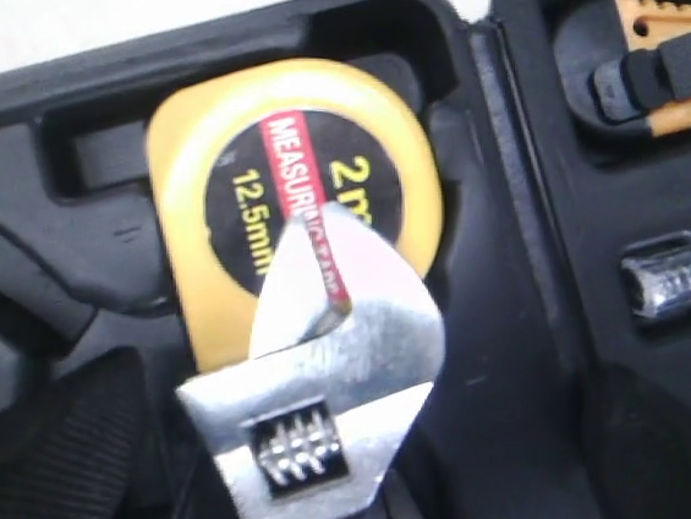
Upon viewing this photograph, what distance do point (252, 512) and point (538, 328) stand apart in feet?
0.232

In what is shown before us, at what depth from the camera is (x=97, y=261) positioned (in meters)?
0.130

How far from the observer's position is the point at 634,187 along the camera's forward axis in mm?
132

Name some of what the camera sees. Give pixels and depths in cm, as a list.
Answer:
- yellow tape measure (230, 175): 12.8 cm
- silver adjustable wrench (316, 394): 12.3 cm

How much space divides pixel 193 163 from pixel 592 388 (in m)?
0.092

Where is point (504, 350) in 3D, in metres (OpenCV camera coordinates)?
(0.034, 0.019, 0.129)

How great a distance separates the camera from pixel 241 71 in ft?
0.421

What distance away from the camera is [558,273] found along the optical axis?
0.430 feet

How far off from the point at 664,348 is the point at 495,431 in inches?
1.62

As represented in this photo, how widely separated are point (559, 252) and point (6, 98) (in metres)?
0.123

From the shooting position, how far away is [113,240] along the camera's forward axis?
0.428 feet

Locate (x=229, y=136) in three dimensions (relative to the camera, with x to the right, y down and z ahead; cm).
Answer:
(-2.5, -2.6, 12.8)

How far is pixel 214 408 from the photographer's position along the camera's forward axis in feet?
0.399

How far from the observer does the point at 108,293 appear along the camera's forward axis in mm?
131

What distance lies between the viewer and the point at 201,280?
128mm
